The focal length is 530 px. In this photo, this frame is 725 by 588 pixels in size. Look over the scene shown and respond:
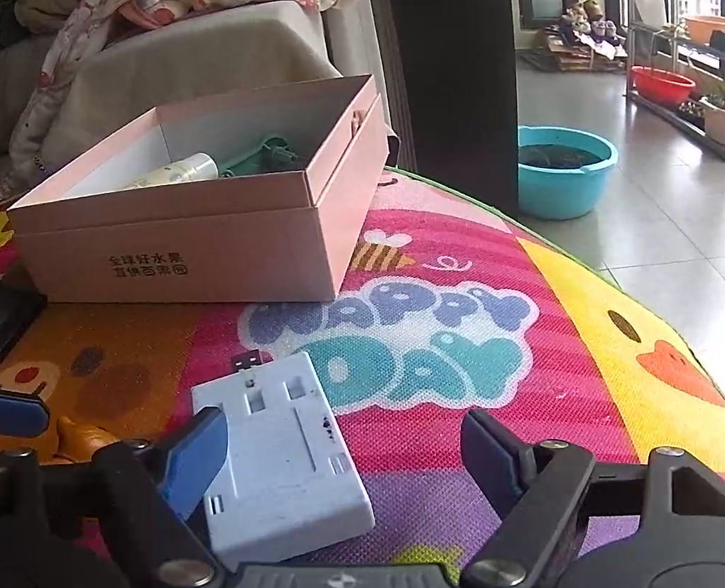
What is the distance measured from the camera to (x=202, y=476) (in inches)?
4.50

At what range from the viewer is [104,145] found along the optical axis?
0.35 metres

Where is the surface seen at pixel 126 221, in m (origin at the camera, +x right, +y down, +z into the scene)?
(-0.121, -0.037, 0.251)

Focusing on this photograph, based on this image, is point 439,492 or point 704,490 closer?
point 704,490

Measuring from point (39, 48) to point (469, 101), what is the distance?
1024mm

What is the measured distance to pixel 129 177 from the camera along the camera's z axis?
15.27 inches

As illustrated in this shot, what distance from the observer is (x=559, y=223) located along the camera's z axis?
54.64 inches

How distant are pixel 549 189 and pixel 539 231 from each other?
0.12 metres

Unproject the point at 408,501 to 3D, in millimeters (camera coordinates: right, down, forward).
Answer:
(15, 67, 162)

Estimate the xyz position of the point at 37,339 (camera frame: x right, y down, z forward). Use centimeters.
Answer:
(-18.9, 2.7, 26.7)

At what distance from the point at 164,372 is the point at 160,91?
1.307 ft

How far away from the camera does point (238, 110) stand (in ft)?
1.33

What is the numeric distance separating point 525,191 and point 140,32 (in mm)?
1044

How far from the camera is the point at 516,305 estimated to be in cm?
26.0

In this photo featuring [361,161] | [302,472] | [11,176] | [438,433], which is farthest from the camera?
[11,176]

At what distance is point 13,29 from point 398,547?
1381 millimetres

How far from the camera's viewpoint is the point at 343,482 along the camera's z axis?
0.488ft

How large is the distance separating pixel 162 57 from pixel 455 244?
0.39 meters

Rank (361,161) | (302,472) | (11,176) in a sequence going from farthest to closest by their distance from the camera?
(11,176), (361,161), (302,472)

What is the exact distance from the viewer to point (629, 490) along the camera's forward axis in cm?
8.4

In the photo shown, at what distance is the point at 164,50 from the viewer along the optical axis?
48.8 cm

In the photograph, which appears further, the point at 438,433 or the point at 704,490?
the point at 438,433

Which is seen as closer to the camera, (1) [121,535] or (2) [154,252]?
(1) [121,535]
